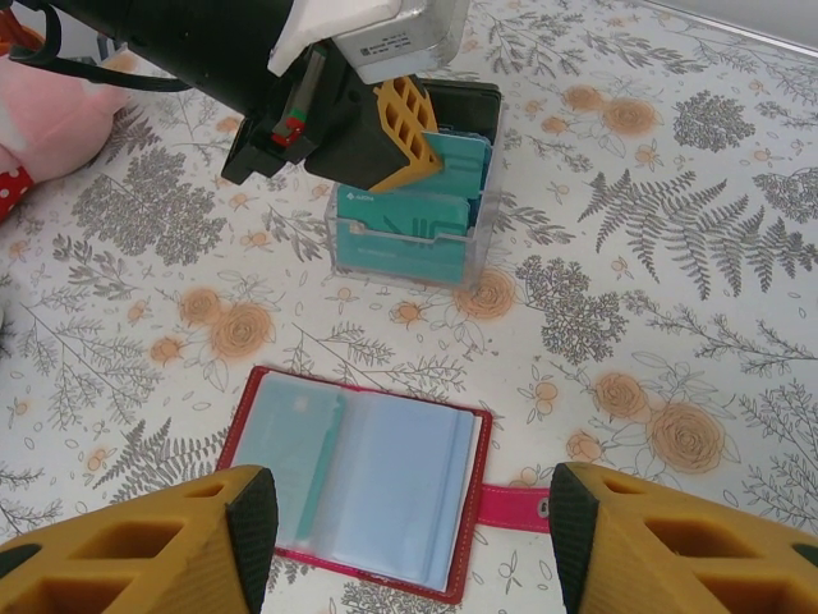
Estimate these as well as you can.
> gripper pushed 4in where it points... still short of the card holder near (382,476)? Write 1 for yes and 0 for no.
1
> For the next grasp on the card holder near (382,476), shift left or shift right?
left
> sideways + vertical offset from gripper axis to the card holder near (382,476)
0.6in left; 5.7in down
